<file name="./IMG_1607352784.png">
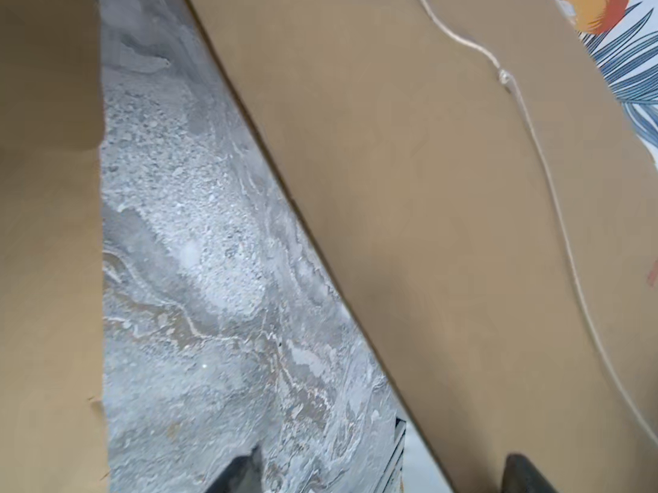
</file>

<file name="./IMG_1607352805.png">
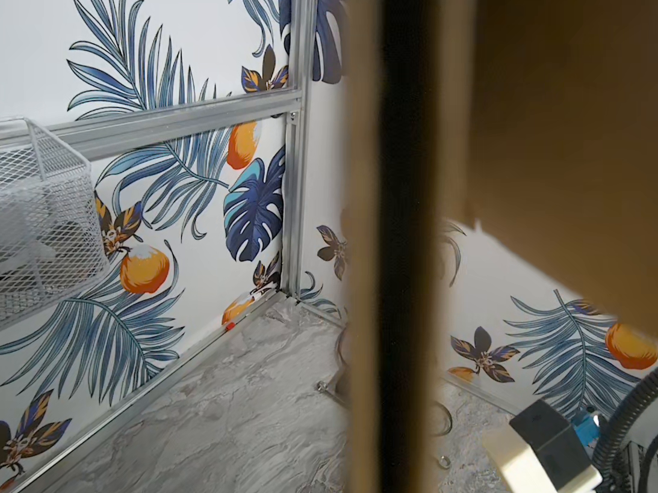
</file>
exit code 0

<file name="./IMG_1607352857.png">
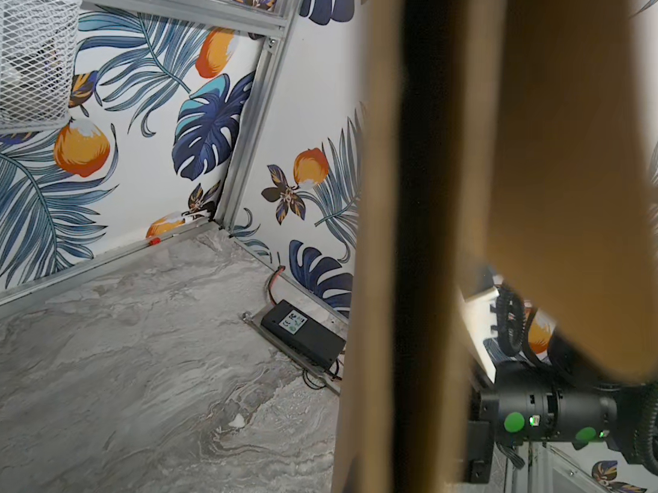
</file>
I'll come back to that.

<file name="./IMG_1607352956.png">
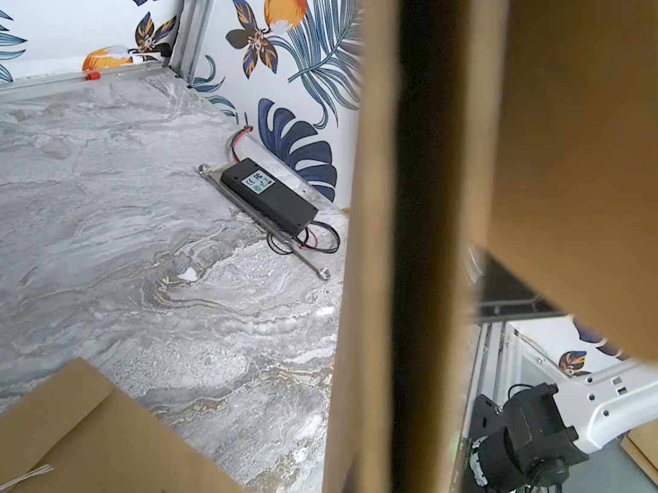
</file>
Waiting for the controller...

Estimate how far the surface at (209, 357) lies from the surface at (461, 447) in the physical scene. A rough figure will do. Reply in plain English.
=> Straight-line distance, the surface at (461, 447) to the surface at (209, 357): 33 centimeters.
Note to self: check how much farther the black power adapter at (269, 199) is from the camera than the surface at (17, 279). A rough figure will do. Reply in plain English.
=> The depth of the black power adapter at (269, 199) exceeds that of the surface at (17, 279) by 20 centimeters.
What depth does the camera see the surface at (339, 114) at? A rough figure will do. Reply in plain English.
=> Seen from the camera, the surface at (339, 114) lies at a depth of 74 centimeters.
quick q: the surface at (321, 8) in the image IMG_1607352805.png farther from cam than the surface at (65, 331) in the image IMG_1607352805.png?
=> Yes
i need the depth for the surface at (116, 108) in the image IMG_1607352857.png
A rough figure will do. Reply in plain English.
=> The surface at (116, 108) in the image IMG_1607352857.png has a depth from the camera of 60 centimeters.
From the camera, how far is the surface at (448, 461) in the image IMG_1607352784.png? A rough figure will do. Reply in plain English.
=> The distance from the camera to the surface at (448, 461) in the image IMG_1607352784.png is 9 centimeters.
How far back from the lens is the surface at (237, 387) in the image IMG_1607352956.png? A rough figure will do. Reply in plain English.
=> Seen from the camera, the surface at (237, 387) in the image IMG_1607352956.png lies at a depth of 45 centimeters.
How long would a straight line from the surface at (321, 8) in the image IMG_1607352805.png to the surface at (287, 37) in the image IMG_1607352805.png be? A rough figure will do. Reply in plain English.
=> The distance from the surface at (321, 8) in the image IMG_1607352805.png to the surface at (287, 37) in the image IMG_1607352805.png is 8 centimeters.
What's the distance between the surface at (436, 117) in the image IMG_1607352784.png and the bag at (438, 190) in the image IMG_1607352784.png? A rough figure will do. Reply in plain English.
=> The distance separating the surface at (436, 117) in the image IMG_1607352784.png and the bag at (438, 190) in the image IMG_1607352784.png is roughly 3 centimeters.
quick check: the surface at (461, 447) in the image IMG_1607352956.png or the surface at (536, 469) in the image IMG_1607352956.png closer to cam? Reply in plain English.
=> Looking at the surface at (461, 447) in the image IMG_1607352956.png and the surface at (536, 469) in the image IMG_1607352956.png, what sits nearer the lens is the surface at (536, 469) in the image IMG_1607352956.png.
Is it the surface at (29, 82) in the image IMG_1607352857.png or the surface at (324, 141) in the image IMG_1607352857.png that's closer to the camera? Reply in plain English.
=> Between the surface at (324, 141) in the image IMG_1607352857.png and the surface at (29, 82) in the image IMG_1607352857.png, the nearer to the camera turns out to be the surface at (29, 82) in the image IMG_1607352857.png.
